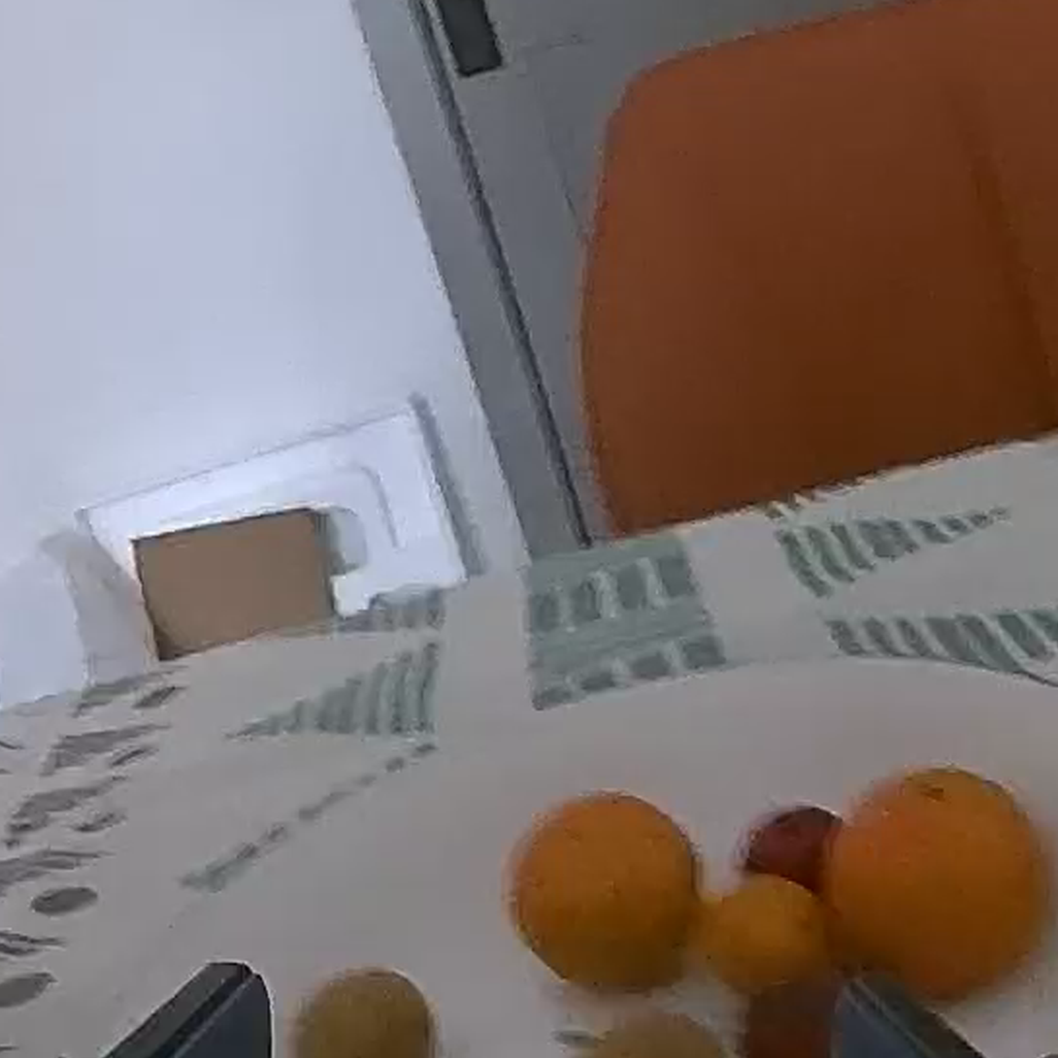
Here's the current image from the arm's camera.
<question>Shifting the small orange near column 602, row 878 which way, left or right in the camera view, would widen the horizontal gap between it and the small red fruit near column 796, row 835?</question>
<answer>left</answer>
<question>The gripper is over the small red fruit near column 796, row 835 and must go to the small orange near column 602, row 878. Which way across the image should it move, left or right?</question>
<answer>left</answer>
